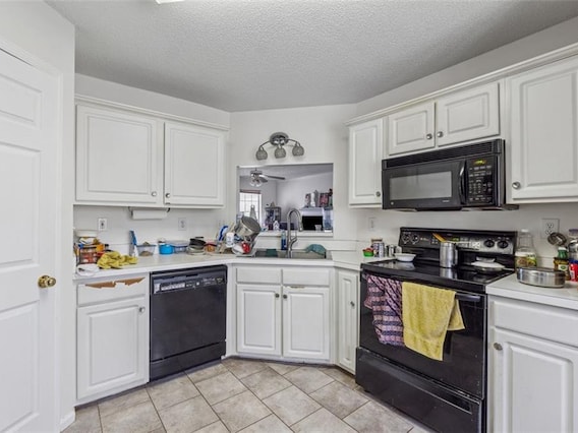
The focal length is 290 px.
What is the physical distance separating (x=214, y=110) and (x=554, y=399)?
128 inches

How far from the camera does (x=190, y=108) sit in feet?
9.38

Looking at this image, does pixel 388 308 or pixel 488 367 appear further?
pixel 388 308

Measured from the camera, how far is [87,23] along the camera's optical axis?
1667 mm

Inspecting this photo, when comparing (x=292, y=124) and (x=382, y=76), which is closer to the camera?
(x=382, y=76)

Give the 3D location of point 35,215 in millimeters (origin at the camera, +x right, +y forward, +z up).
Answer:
(-1298, 1402, 3)

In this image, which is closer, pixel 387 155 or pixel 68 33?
pixel 68 33

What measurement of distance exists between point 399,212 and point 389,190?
414mm

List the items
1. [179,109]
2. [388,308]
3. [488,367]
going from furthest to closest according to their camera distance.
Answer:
[179,109] → [388,308] → [488,367]

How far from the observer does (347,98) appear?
2776 millimetres

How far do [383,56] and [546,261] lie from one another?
1694 millimetres

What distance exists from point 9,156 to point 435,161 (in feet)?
7.85

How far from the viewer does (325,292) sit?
90.8 inches

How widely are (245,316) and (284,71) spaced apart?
2.02 metres

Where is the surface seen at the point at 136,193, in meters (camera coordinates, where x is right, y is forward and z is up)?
(-1.21, 2.21, 0.18)

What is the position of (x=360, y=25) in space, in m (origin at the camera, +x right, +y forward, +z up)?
(0.42, 1.74, 1.14)

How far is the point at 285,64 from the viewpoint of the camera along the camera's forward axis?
2.16 metres

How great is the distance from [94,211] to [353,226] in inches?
91.5

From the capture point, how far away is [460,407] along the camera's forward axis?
156cm

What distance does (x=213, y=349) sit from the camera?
7.59 feet

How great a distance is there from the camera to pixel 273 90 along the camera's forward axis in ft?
8.54

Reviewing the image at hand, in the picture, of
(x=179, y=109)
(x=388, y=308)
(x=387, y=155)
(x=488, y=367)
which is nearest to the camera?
(x=488, y=367)

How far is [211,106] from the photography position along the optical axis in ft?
9.70
